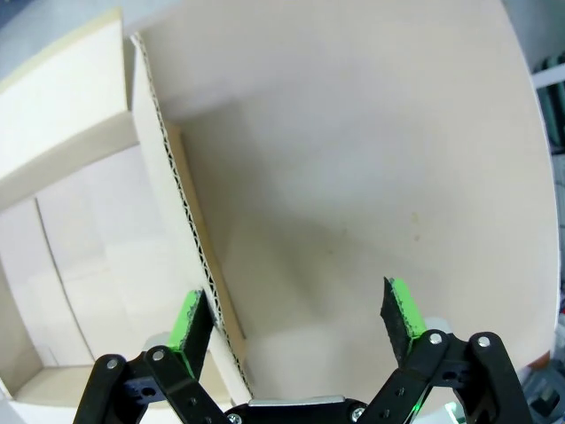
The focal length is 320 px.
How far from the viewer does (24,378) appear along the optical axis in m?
0.31

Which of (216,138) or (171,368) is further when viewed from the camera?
(216,138)

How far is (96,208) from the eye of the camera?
12.86 inches

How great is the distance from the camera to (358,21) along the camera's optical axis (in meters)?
0.30

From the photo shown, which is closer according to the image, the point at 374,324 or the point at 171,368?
the point at 171,368

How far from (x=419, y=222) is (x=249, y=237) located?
183 millimetres

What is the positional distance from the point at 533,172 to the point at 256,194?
34.3cm

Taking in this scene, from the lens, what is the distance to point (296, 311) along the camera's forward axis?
1.126 ft

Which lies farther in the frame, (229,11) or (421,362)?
(229,11)

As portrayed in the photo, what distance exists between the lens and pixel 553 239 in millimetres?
325

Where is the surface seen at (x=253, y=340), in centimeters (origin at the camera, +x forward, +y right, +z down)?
(34.9, -3.4, 14.6)

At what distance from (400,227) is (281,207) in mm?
129

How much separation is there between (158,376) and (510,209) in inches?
15.66

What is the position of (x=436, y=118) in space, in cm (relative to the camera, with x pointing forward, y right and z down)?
(31.4, 16.8, -10.3)

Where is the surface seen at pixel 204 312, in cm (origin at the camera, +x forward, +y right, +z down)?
(13.8, -3.5, 4.5)

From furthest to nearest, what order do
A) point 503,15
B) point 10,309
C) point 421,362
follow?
point 10,309, point 503,15, point 421,362

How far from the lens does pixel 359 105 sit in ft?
1.04

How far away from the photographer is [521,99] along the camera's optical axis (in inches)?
12.04

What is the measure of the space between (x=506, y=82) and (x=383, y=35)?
0.17 meters

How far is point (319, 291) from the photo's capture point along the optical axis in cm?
34.0

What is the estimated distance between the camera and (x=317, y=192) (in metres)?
0.33

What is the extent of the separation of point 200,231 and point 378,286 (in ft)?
0.65

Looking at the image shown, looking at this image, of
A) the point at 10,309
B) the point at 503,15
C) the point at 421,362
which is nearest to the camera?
the point at 421,362
